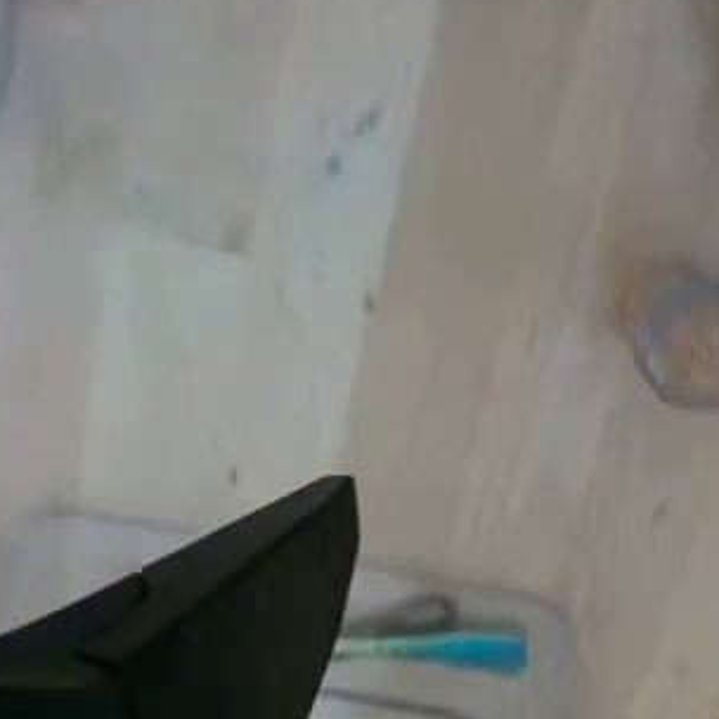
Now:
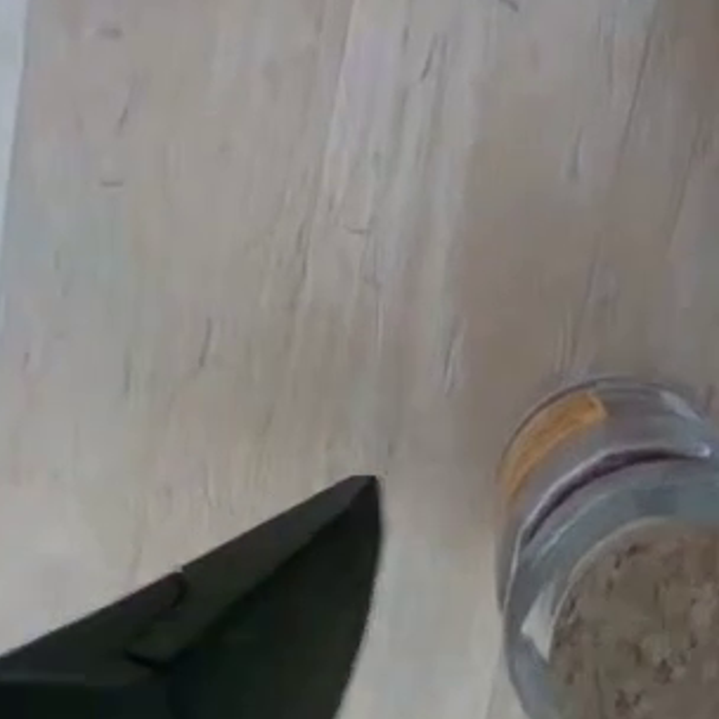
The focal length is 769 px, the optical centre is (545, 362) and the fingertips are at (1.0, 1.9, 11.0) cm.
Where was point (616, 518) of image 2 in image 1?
[684, 305]
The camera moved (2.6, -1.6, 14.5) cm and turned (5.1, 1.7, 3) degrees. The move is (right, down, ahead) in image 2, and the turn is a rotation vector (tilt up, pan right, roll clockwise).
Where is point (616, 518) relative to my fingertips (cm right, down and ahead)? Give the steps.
Same point in image 1: (684, 305)
Lens distortion: small
Corrected for the turn = (684, 305) rotated by (-5.1, -1.7, -3) degrees = (659, 367)
Parallax in y = 367 - 518 = -151 px
Pixels from centre = 367 - 362 = 5 px
Depth = (focal length * move down - pixels from centre * move ahead) / parallax = (769 * (-1.6) - 5 * 14.5) / (-151) = (-1230.4 - 72.5) / (-151) = -1302.9 / (-151) = 8.6 cm
Right of the camera = (x - centre x) * depth / focal length = (616 - 545) * 8.6 / 769 = 0.8 cm
Down from the camera = (y - centre y) * depth / focal length = (518 - 362) * 8.6 / 769 = 1.7 cm
From the fingertips = (right, down, depth) - fingertips = (0.8, 1.7, 8.6) - (1.0, 1.9, 11.0) = (-0.2, -0.2, -2.4) cm
Between the fingers? yes
